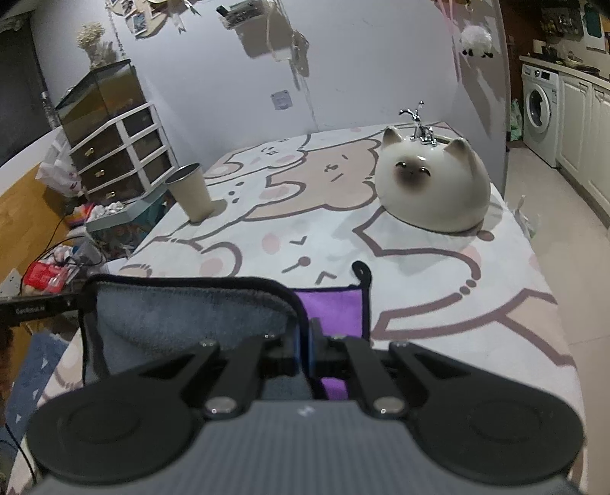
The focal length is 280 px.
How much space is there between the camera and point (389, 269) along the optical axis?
1.056ft

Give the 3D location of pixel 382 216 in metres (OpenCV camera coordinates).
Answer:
(0.113, -0.063, 0.404)

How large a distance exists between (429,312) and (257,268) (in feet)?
0.76

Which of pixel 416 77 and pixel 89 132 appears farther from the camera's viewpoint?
pixel 89 132

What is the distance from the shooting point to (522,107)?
6.166 feet

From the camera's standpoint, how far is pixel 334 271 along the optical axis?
34.2 cm

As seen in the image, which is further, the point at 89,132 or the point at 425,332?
the point at 89,132

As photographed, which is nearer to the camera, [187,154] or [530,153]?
[187,154]

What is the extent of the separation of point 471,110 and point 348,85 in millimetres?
365

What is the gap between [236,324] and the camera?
16.9 centimetres

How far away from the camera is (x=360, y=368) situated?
73 mm

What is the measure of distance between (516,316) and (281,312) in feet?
0.78

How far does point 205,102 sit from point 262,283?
88.4 centimetres

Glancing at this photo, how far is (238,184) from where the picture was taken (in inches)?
25.43

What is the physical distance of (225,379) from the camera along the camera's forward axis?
0.219 feet

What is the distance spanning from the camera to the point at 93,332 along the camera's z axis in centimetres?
22.0

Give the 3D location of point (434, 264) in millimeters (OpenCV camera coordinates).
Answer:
(151, 7, 308)
